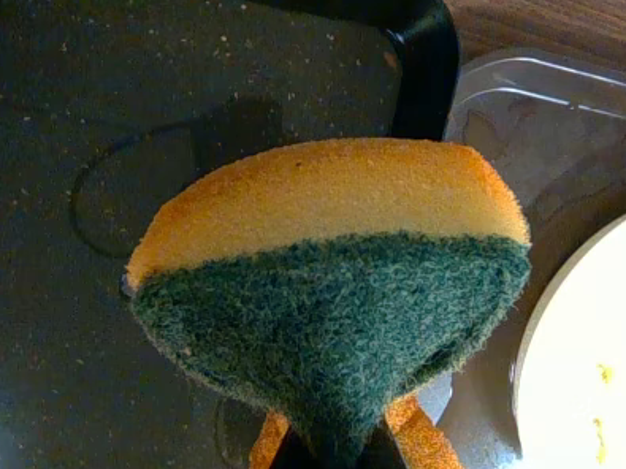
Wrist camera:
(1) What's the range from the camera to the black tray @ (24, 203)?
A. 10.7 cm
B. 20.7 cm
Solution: B. 20.7 cm
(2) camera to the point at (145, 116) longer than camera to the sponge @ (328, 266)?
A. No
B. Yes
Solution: B. Yes
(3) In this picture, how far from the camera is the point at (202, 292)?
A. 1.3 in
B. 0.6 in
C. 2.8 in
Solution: C. 2.8 in
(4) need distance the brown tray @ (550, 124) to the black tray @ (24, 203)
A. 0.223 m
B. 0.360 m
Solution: A. 0.223 m
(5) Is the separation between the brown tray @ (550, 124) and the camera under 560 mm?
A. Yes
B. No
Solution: A. Yes
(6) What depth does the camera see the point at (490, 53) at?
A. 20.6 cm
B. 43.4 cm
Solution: A. 20.6 cm
